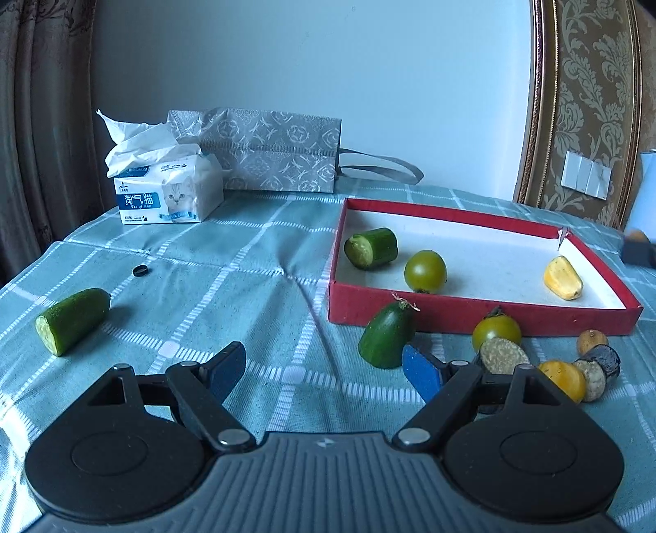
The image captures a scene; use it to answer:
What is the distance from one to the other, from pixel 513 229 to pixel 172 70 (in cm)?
89.3

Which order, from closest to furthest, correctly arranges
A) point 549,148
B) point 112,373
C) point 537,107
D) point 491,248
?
1. point 112,373
2. point 491,248
3. point 537,107
4. point 549,148

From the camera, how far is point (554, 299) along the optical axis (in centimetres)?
24.8

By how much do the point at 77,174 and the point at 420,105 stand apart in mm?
998

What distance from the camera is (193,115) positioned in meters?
0.42

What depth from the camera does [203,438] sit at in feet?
0.20

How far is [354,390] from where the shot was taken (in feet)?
0.55

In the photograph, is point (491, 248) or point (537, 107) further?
point (537, 107)

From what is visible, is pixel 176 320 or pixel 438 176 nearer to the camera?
pixel 176 320

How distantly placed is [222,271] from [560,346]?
303 millimetres

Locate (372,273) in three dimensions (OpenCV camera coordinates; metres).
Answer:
(0.042, 0.000, 0.274)

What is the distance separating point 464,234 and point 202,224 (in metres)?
0.33

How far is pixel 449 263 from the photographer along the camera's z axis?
296 millimetres

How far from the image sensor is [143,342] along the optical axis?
0.19 meters

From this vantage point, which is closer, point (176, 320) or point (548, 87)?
point (176, 320)

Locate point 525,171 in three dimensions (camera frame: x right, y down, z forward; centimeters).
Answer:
(45.6, -23.3, 56.3)

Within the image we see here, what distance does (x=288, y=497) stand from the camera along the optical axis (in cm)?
4.2

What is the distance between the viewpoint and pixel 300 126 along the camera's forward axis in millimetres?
421

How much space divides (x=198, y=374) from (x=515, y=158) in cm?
76.2

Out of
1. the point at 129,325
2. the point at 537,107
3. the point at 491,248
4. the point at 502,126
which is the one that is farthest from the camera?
the point at 502,126

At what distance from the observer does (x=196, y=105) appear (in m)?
0.69

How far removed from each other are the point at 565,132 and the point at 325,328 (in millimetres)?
743

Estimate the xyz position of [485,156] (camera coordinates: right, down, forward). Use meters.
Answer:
(0.400, -0.293, 0.652)
